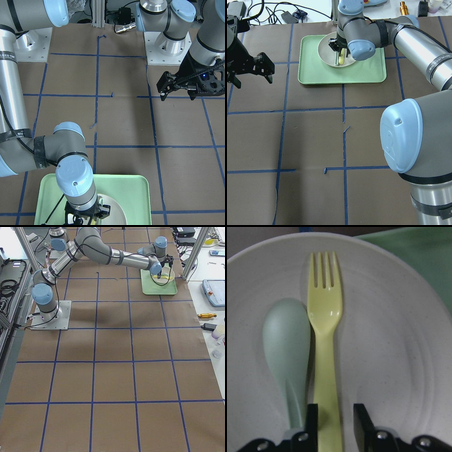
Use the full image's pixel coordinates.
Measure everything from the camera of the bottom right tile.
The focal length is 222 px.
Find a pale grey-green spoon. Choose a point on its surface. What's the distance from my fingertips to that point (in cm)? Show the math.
Where the fingertips would meet: pixel (335, 417), depth ≈ 16.0 cm
Pale grey-green spoon: pixel (287, 342), depth ≈ 15.8 cm
Ahead = object depth - fingertip depth = 15.8 - 16.0 = -0.2 cm
Right of the fingertips ≈ -3.5 cm
Down from the fingertips ≈ -5.4 cm
Total distance = sqrt(ahead^2 + right^2 + down^2) = sqrt((-0.2)^2 + (-3.5)^2 + (-5.4)^2) = 6.4 cm
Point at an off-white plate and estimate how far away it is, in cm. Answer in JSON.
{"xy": [404, 342], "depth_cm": 15.9}
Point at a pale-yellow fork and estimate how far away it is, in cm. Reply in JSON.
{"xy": [325, 313], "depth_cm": 16.4}
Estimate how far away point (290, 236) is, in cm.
15.1
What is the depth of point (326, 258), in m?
0.160
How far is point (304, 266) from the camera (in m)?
0.166
